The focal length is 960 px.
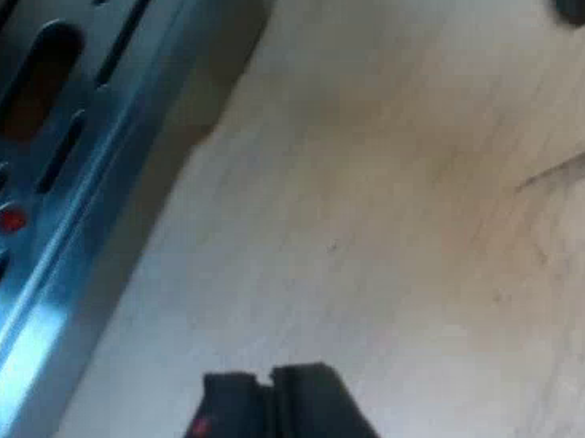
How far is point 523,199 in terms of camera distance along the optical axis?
1.348ft

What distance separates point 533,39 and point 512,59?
0.048ft

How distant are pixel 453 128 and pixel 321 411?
0.334 metres

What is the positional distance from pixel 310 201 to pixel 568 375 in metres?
0.123

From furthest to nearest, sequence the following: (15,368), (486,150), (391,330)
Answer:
1. (486,150)
2. (391,330)
3. (15,368)

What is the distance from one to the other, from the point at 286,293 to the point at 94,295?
0.082 metres

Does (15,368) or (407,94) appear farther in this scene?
(407,94)

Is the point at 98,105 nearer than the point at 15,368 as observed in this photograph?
No

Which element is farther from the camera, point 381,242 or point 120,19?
point 381,242

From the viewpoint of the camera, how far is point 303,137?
41.9 cm

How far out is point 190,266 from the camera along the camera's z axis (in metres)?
0.396

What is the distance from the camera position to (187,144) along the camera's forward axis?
1.269ft

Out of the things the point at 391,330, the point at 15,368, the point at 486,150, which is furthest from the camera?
the point at 486,150

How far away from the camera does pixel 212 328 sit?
1.266 feet

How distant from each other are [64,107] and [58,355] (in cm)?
9.3

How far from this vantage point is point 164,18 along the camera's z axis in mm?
371

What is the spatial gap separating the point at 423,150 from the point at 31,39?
0.554 feet

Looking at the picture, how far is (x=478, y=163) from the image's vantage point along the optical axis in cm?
41.7

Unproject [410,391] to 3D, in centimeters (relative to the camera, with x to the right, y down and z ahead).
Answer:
(4.6, 6.7, 37.9)

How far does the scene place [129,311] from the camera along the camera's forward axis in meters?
0.388

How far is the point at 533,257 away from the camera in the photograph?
0.401 metres

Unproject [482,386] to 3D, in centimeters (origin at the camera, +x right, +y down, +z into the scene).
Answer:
(7.4, 6.5, 38.0)

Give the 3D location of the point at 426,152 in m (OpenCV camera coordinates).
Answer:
(0.057, -0.029, 0.418)
